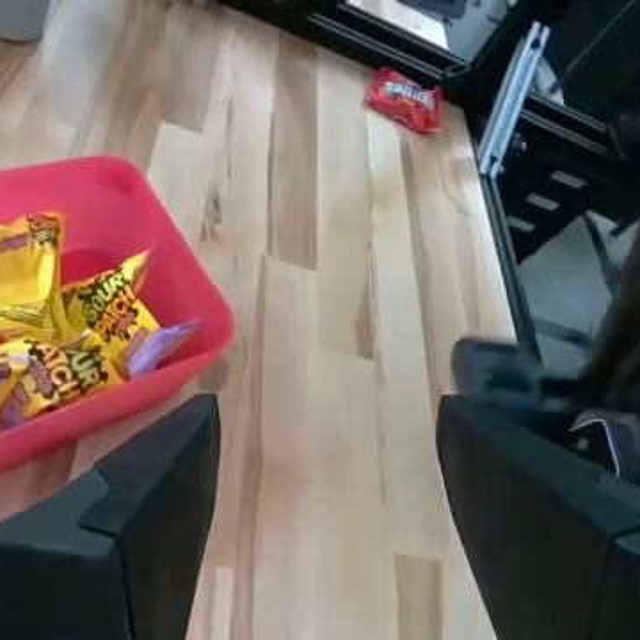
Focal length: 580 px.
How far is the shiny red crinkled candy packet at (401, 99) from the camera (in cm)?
61.1
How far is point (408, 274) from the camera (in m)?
0.461
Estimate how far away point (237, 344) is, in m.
0.361
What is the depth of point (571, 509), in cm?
6.6
